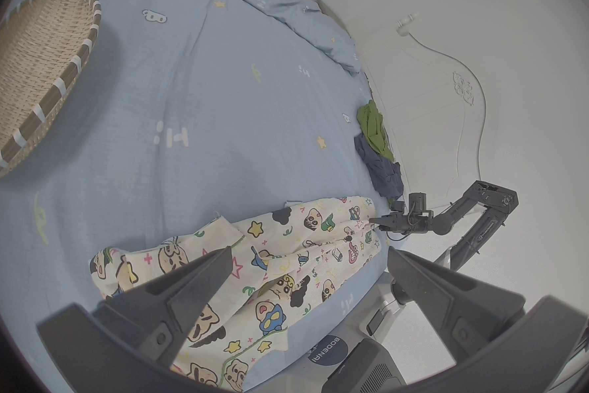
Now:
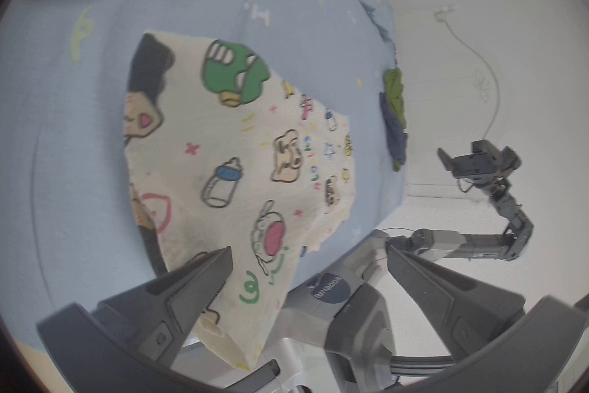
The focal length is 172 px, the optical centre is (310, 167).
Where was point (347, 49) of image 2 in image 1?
[300, 113]
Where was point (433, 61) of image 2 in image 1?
[406, 78]
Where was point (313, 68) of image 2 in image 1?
[253, 163]
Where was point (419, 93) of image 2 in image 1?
[400, 116]
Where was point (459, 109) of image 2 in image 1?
[446, 120]
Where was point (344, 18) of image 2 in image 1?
[292, 78]
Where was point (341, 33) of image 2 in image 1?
[290, 98]
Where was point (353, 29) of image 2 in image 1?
[307, 84]
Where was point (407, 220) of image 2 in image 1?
[421, 248]
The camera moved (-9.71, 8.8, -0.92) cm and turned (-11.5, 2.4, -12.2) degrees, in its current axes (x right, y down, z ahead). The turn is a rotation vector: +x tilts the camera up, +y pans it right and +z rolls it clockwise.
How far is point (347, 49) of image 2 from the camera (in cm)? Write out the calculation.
Match in image 1: (300, 113)
Lens distortion: too large to triangulate
Estimated depth ≈ 38.1 cm
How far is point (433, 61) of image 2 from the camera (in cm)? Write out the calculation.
Match in image 1: (406, 78)
Lens distortion: too large to triangulate
Estimated depth ≈ 87.5 cm
